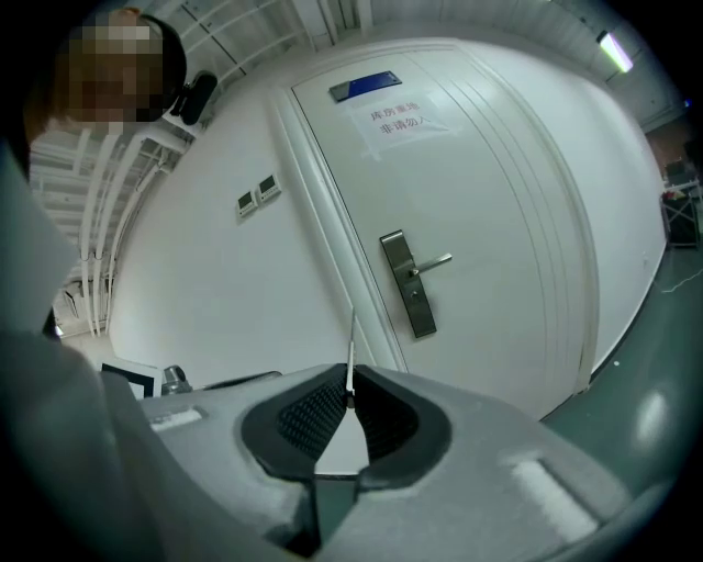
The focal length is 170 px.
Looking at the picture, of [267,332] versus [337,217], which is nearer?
[337,217]

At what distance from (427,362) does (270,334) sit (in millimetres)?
560

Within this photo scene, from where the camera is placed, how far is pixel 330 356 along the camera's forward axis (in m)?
0.53

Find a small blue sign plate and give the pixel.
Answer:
(365, 87)

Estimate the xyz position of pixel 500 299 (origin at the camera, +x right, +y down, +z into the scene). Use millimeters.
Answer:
(470, 60, 426)

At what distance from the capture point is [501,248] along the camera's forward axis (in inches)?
16.23

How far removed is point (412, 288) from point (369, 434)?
42.7 centimetres

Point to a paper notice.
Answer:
(401, 115)

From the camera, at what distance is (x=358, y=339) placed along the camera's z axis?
0.50 m

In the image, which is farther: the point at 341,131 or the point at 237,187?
the point at 237,187

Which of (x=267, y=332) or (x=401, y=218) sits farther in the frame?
(x=267, y=332)

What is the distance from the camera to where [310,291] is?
52.3 centimetres

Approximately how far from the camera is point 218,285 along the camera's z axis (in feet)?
1.94

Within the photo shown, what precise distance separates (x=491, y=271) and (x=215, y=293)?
103.5cm

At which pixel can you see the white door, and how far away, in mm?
[494, 221], 408 mm

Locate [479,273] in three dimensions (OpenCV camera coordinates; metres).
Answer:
(0.385, -0.020, 0.434)

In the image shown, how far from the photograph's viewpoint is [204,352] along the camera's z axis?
0.65m

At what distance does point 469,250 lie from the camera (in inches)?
17.08

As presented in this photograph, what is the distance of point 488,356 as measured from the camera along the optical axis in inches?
17.54

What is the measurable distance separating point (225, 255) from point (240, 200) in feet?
0.74
